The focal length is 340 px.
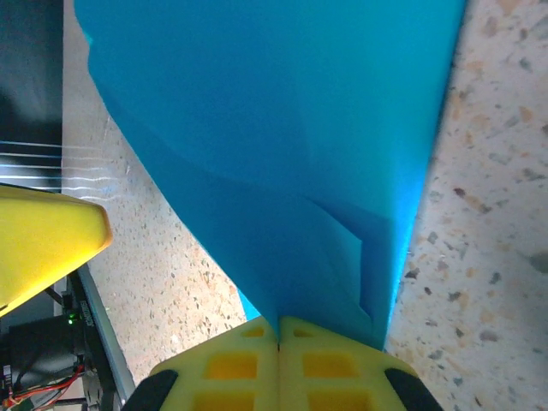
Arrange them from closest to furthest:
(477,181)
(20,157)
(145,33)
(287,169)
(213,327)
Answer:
(477,181)
(287,169)
(145,33)
(213,327)
(20,157)

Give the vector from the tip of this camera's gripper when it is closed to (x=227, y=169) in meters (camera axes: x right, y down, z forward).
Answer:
(-0.016, -0.046, 0.007)

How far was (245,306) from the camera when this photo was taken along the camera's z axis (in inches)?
4.65

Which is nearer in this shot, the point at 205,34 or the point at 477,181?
the point at 477,181

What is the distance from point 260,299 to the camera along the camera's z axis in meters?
0.096

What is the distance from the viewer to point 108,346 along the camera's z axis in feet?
0.974

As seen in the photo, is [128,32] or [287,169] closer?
[287,169]

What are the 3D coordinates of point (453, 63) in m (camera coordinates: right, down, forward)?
(0.033, -0.027, 0.062)

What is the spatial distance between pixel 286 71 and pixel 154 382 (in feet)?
0.249

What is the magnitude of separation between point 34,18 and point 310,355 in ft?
2.007

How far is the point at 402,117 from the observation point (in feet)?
0.225

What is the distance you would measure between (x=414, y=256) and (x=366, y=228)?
1.2 cm

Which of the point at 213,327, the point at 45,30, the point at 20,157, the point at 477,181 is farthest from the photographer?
the point at 20,157

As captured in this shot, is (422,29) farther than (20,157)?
No

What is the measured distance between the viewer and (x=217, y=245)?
0.337ft

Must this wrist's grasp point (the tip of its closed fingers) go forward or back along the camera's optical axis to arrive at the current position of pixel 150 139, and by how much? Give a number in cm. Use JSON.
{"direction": "forward", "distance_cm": 1.7}

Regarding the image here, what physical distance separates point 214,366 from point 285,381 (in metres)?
0.018

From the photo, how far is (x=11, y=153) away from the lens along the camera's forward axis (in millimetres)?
517

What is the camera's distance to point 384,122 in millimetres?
71

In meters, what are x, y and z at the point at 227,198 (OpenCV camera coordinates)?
(-0.014, -0.003, 0.100)

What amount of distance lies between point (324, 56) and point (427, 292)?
0.188 ft

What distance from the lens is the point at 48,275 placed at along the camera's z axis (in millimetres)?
105

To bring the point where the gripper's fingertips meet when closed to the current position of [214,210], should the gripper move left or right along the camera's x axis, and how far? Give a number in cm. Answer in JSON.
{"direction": "left", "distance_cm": 2.0}

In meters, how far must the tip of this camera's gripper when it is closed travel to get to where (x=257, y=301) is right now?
0.011

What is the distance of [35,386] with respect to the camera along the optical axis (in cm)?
30.9

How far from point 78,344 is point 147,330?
0.179 meters

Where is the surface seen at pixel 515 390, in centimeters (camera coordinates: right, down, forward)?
(4.1, 3.1, 5.7)
